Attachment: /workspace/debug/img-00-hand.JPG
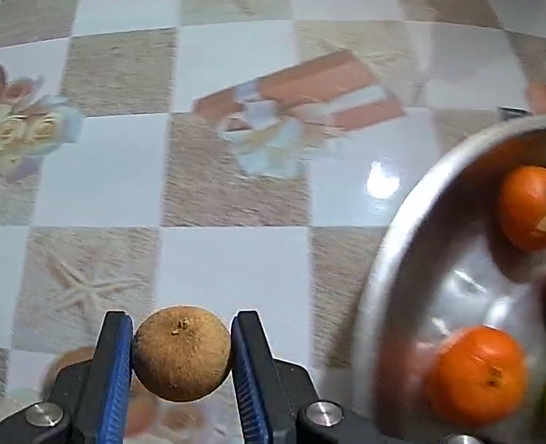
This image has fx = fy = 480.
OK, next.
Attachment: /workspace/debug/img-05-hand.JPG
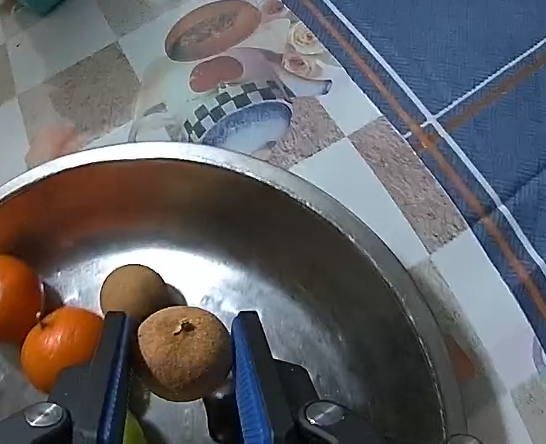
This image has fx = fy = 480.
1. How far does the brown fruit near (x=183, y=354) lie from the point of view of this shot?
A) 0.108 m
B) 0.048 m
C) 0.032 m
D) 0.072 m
A
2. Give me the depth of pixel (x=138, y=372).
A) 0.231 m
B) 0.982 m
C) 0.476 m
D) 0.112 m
D
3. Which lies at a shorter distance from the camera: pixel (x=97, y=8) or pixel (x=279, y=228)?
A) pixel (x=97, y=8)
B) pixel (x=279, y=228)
B
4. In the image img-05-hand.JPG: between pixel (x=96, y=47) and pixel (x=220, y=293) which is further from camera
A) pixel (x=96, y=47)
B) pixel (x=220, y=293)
A
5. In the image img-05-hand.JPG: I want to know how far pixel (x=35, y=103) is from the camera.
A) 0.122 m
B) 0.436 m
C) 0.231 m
C
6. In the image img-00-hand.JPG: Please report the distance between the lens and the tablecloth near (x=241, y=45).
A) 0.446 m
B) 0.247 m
B
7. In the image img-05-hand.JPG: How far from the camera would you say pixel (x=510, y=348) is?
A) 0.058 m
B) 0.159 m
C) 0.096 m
B
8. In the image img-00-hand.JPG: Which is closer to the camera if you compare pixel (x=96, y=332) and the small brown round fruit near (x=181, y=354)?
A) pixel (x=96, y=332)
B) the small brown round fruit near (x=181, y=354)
B
